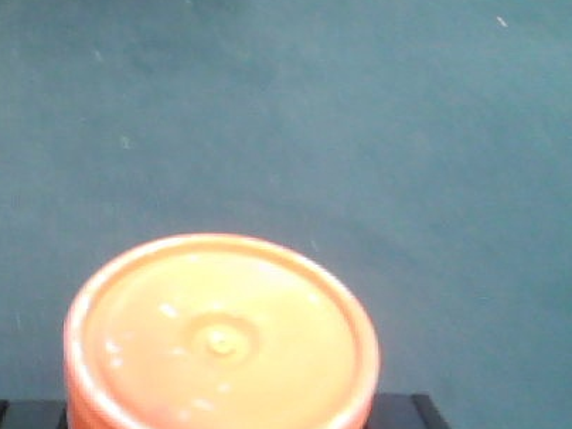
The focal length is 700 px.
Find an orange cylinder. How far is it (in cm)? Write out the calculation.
Pixel: (221, 356)
Edge pixels: (68, 424), (361, 424)
Span in the image = 361 - 68 = 293 px
Physical span: about 4.0 cm
Depth = focal length * physical span / span in the image = 700 * 4.0 / 293 = 9.6 cm
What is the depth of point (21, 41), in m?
0.65
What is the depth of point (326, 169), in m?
0.56
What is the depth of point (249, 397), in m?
0.09
